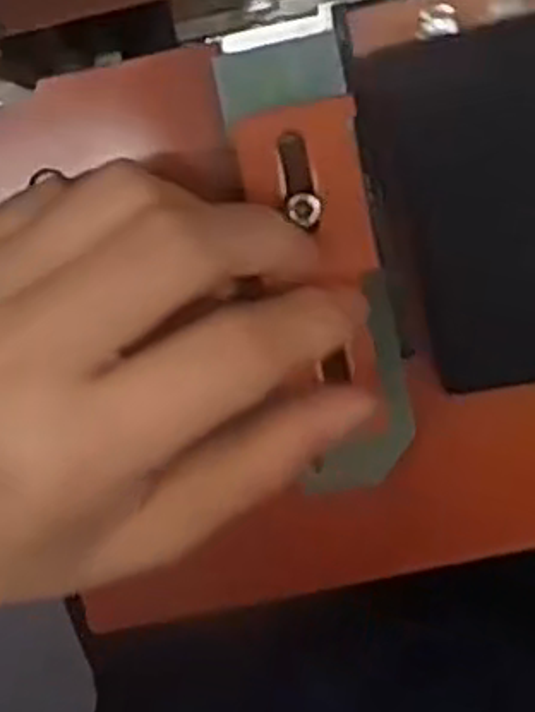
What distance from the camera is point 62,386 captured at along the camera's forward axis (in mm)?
205

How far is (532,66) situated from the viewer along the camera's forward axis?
0.785 ft

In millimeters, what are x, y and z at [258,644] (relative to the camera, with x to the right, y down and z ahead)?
(-3, 73, 289)

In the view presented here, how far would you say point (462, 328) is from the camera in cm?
26.7

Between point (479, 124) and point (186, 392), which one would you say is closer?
point (186, 392)

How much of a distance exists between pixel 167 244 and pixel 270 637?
0.126m

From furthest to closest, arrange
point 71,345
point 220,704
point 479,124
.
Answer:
point 220,704
point 479,124
point 71,345

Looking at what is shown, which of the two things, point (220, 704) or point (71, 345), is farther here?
point (220, 704)

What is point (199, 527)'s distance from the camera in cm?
24.0

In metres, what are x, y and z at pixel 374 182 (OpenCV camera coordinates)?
(0.025, -0.040, 0.255)

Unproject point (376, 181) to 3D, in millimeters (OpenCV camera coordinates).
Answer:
(25, -41, 255)

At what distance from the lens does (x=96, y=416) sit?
0.680ft

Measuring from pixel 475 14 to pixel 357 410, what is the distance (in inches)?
3.54

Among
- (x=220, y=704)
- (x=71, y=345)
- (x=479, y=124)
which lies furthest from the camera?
(x=220, y=704)

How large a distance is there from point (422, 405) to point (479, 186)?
60 millimetres

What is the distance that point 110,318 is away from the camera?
207 millimetres

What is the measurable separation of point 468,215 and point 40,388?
111mm

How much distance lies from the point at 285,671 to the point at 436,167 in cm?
13.2

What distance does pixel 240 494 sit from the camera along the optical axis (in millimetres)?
239

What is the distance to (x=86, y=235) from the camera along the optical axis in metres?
0.211

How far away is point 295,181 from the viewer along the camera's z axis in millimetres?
254

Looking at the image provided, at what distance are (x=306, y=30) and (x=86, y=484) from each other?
0.386 feet
